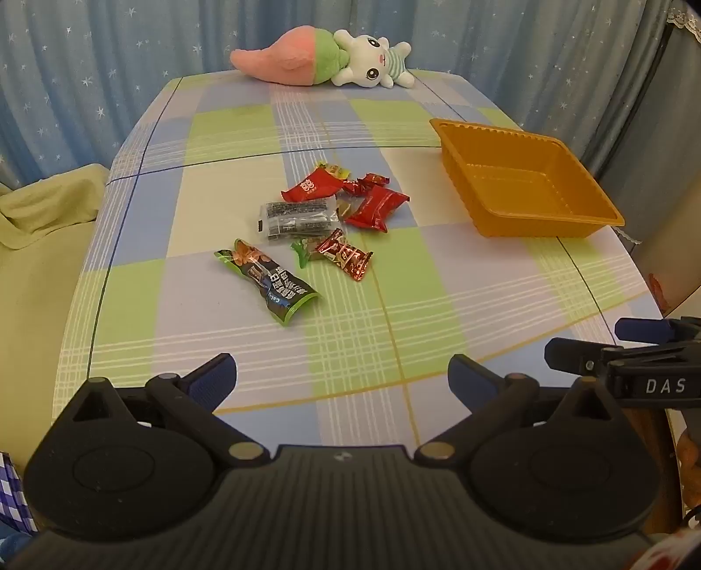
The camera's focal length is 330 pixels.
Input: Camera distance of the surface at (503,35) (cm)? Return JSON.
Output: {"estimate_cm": 74.9}
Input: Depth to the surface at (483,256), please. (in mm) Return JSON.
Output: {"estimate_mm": 367}
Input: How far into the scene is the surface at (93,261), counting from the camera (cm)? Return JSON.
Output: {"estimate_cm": 31.6}
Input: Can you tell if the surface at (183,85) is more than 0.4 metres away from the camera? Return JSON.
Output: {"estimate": true}
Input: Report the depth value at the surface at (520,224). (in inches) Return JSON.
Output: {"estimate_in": 13.9}
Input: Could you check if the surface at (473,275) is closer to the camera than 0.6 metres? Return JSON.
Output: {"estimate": true}
